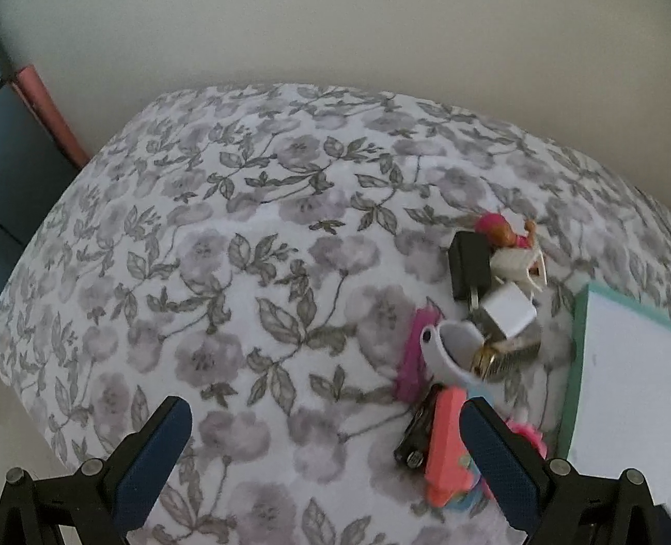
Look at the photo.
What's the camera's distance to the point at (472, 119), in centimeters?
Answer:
40.7cm.
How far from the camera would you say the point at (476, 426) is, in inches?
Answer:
3.6in.
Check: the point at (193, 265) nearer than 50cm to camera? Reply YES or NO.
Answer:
YES.
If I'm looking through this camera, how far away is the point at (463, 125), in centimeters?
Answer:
40.0cm.
